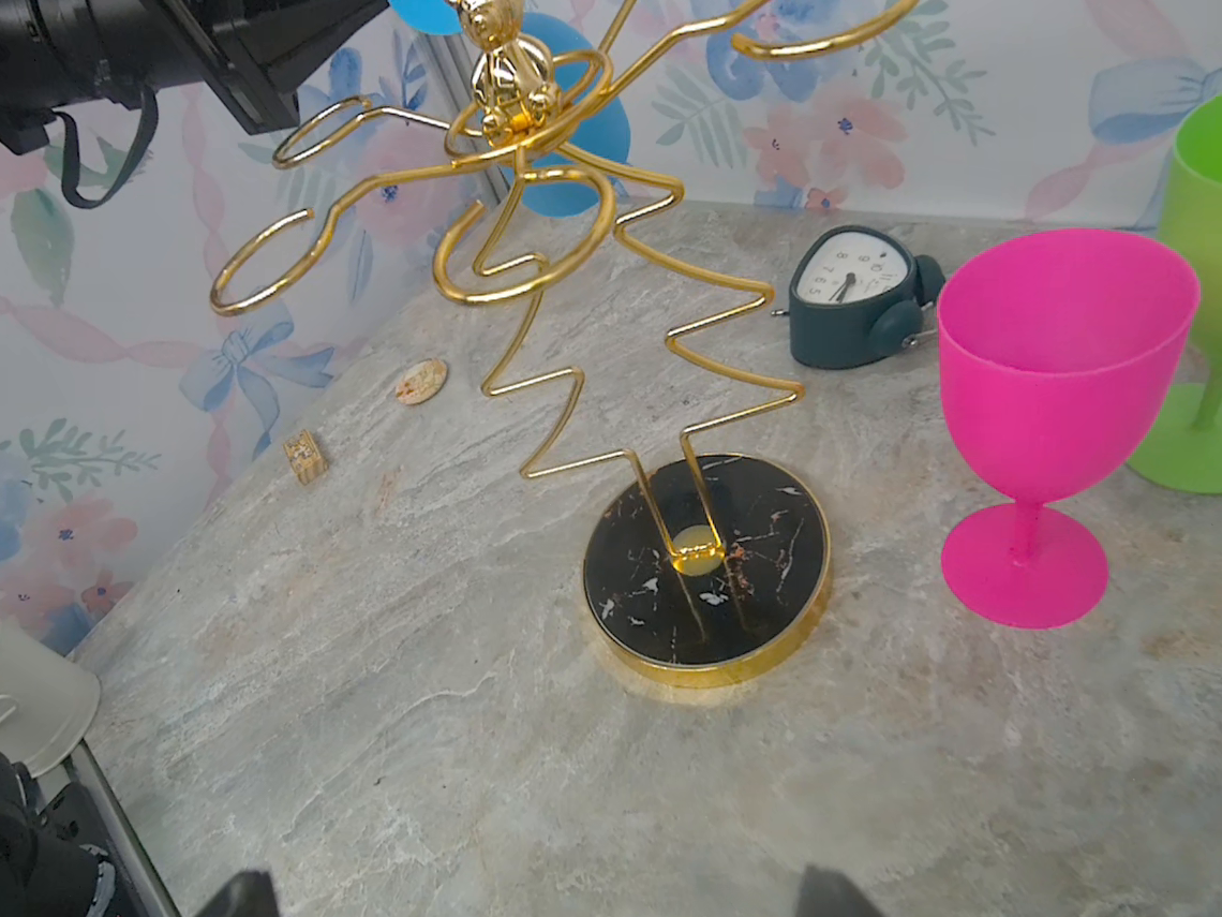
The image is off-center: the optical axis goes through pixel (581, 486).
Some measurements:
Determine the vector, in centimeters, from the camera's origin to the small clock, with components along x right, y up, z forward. 22.7, 13.6, 49.4
